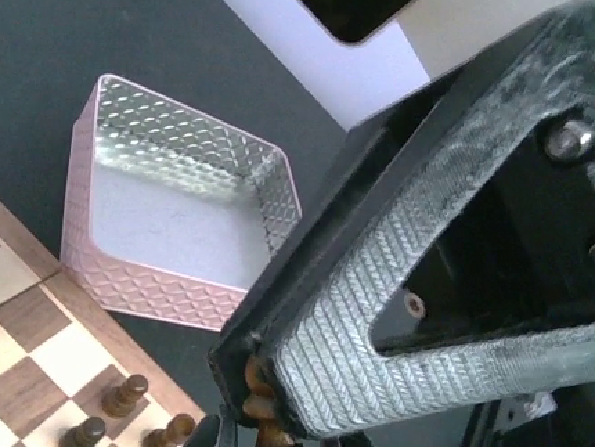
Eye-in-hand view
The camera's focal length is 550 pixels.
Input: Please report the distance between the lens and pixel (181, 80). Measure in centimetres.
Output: 55.4 centimetres
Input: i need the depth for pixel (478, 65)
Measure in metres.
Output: 0.100 metres
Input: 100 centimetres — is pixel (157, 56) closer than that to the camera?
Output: Yes
